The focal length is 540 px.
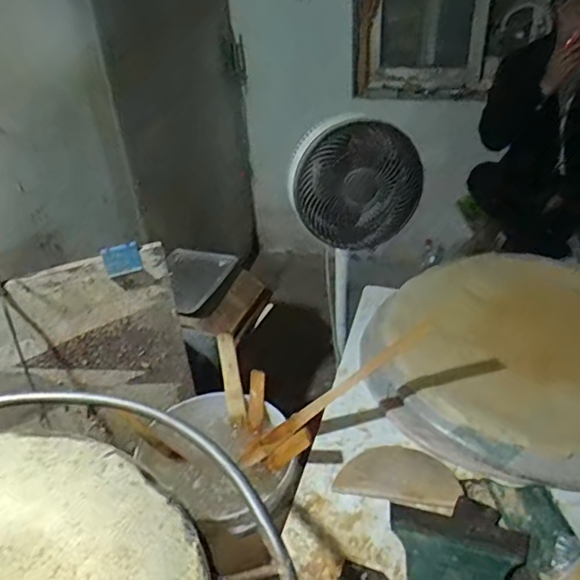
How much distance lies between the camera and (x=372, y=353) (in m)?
1.142

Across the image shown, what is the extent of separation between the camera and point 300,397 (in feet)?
6.266

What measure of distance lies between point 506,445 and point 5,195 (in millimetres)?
1200

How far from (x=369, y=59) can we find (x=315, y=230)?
1437 millimetres

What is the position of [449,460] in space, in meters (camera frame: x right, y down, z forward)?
(0.278, 0.297, 0.936)

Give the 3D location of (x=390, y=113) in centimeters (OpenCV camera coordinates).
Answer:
(46.5, -81.5, 248.4)

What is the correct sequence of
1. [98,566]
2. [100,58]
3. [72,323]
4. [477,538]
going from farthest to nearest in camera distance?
[100,58], [72,323], [477,538], [98,566]

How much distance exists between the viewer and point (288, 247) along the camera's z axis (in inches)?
115.49

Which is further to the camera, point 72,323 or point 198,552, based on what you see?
point 72,323

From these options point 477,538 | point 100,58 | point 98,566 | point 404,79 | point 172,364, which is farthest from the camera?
point 404,79

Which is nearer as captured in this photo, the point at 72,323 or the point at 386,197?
the point at 72,323

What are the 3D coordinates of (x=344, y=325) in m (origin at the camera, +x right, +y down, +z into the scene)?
(0.158, 0.102, 1.555)

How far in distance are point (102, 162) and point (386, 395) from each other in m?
1.053

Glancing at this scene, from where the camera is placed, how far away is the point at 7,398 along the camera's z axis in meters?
0.861

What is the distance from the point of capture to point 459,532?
0.819 meters

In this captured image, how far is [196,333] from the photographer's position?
4.659ft

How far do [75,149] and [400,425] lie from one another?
1136 mm

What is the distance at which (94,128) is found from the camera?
149.2cm

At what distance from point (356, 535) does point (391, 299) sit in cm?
57.2

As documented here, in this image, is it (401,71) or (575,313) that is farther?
(401,71)

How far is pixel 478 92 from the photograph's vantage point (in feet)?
7.854

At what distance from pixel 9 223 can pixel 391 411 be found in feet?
3.193

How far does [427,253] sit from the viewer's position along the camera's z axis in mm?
2655
